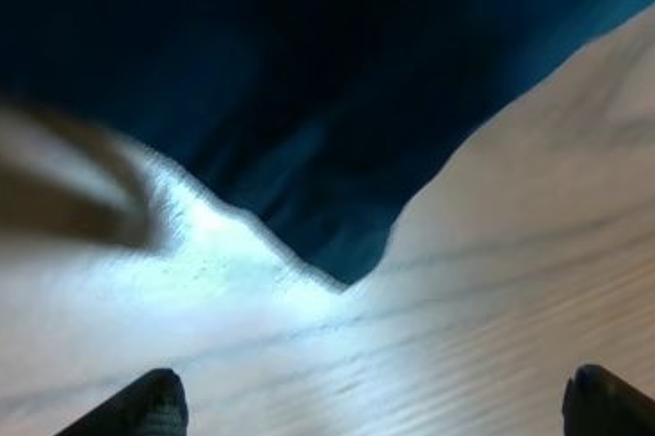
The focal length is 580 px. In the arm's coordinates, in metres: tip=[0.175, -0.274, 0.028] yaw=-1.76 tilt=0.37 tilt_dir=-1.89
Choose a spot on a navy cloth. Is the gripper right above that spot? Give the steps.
Navy cloth: pixel (291, 20)
Spot straight below the gripper: (306, 260)
Error right in the picture ≈ -0.001 m
Error up in the picture ≈ 0.053 m
Picture right, in the arm's axes = (cos(yaw), sin(yaw)) = (cos(-1.76), sin(-1.76)) = (-0.188, -0.982)
Picture up, in the arm's axes = (-sin(yaw), cos(yaw)) = (0.982, -0.188)
Move = error right × picture right + error up × picture up = -0.001 × (-0.188, -0.982) + 0.053 × (0.982, -0.188) = (0.052, -0.009) m
Target = tip + move = (0.175, -0.274) + (0.052, -0.009) = (0.227, -0.283) m
Length of the move = √(0.052² + (-0.009)²) = 0.053 m
Lined up (within 0.02 m)? 0.053 ≥ 0.02, so no
